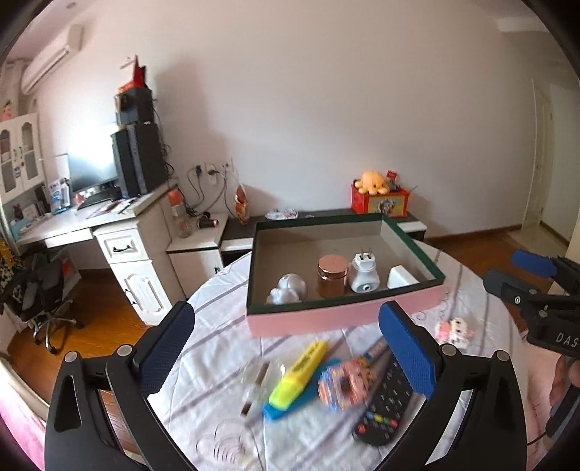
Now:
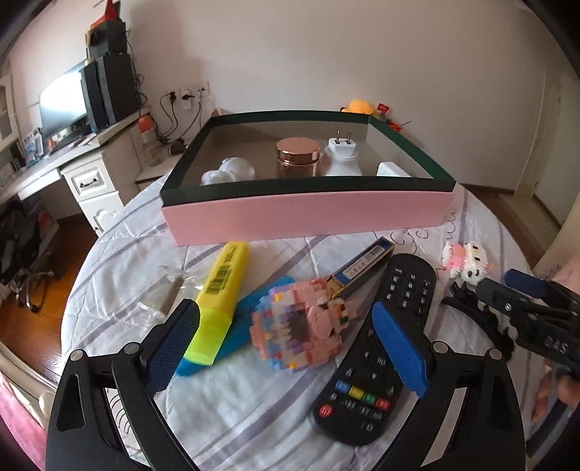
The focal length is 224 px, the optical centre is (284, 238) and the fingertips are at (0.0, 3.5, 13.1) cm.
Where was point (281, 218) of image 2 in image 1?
[327, 320]
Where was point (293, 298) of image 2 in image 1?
[343, 372]
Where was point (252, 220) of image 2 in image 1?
[307, 322]
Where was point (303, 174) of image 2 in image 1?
[338, 284]
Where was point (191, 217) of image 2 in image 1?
[265, 323]
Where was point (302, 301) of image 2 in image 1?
[348, 372]
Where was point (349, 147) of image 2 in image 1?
[370, 261]
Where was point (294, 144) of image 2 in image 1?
[330, 263]
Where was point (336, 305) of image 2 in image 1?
[365, 372]
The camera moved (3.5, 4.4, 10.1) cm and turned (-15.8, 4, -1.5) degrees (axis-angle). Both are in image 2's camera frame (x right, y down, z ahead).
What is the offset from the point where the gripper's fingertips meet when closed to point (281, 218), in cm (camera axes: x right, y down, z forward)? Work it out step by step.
In image 1: (327, 320)
Lens distortion: too large to triangulate
Depth ~ 18.1 cm
Right of the camera = (x - centre x) * depth / focal length = (281 - 284) * 18.1 / 224 = -0.2 cm
Down from the camera = (y - centre y) * depth / focal length = (218 - 238) * 18.1 / 224 = -1.6 cm
Offset = (right, down, depth) - fingertips = (-0.2, -1.6, 18.1) - (0.0, 3.5, 13.1) = (-0.2, -5.1, 5.0) cm
Is that point where the fingertips would close? no
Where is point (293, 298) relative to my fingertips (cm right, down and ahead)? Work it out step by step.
In image 1: (343, 372)
Lens distortion: too large to triangulate
Depth ~ 11.5 cm
Right of the camera = (x - centre x) * depth / focal length = (293 - 284) * 11.5 / 224 = 0.5 cm
Down from the camera = (y - centre y) * depth / focal length = (298 - 238) * 11.5 / 224 = 3.1 cm
Offset = (right, down, depth) - fingertips = (0.5, 3.1, 11.5) - (0.0, 3.5, 13.1) = (0.5, -0.4, -1.6) cm
Is that point where the fingertips would close? yes
